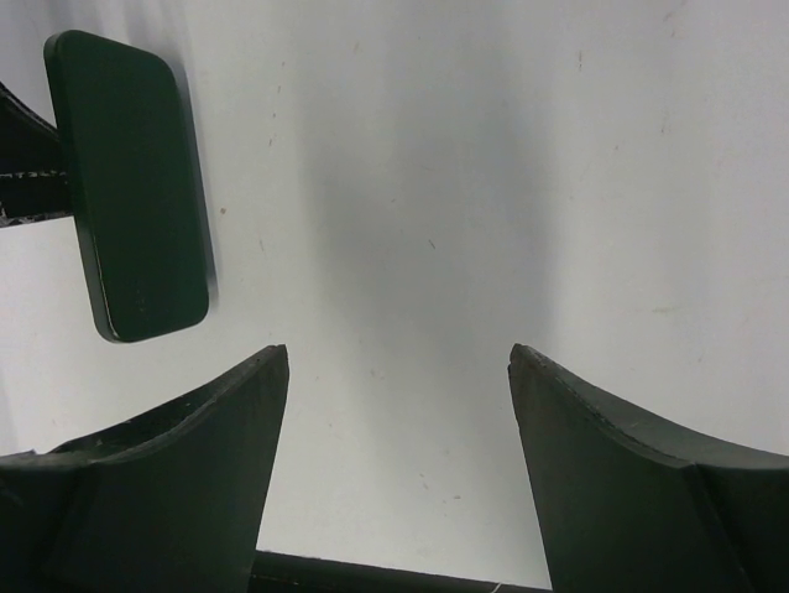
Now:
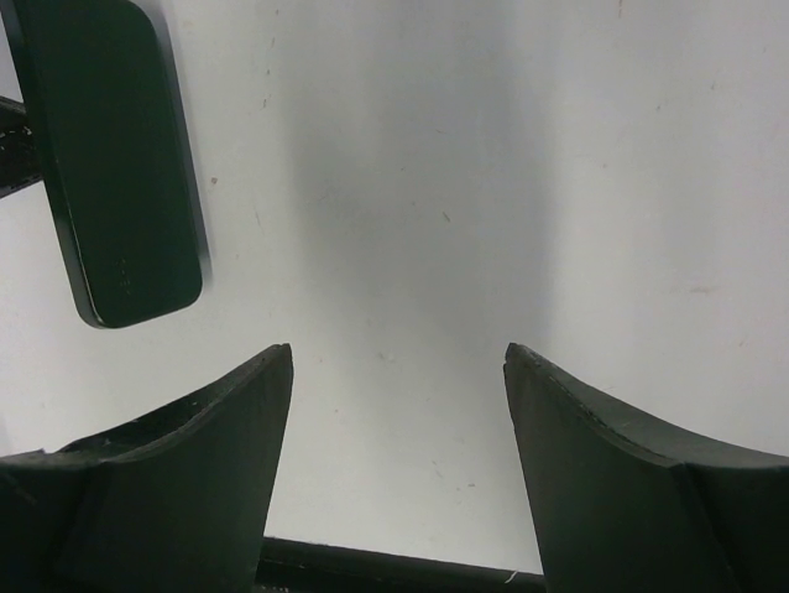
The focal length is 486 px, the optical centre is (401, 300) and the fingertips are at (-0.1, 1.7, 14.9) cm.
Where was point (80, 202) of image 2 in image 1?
[104, 229]
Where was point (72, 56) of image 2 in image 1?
[103, 103]
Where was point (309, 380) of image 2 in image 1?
[305, 397]
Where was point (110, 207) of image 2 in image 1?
[130, 233]
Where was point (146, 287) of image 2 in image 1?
[159, 305]
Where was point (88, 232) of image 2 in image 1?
[108, 253]
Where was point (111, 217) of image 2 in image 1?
[130, 242]
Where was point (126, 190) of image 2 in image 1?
[144, 218]
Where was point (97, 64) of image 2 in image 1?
[123, 110]
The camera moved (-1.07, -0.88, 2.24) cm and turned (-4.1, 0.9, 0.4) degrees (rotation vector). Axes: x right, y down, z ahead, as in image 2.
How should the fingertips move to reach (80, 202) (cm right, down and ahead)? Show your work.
In image 1: (104, 229)
Lens distortion: small
Corrected for the turn = (104, 229) rotated by (4.1, -0.9, -0.4) degrees = (89, 194)
Shift in x = 89 - 80 = 9 px, too small to triangulate
Depth by eye ≈ 22.3 cm
Right of the camera ≈ -15.0 cm
Down from the camera ≈ -4.5 cm
From the fingertips = (right, down, depth) - fingertips = (-15.0, -4.5, 22.3) - (-0.1, 1.7, 14.9) = (-14.9, -6.2, 7.4) cm
Between the fingers? no
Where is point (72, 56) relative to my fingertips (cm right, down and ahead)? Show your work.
In image 1: (103, 103)
Lens distortion: small, but there's too little parallax to triangulate reliably
Depth by eye ≈ 22.1 cm
Right of the camera ≈ -15.2 cm
Down from the camera ≈ -11.3 cm
From the fingertips = (right, down, depth) - fingertips = (-15.2, -11.3, 22.1) - (-0.1, 1.7, 14.9) = (-15.1, -13.0, 7.2) cm
Between the fingers? no
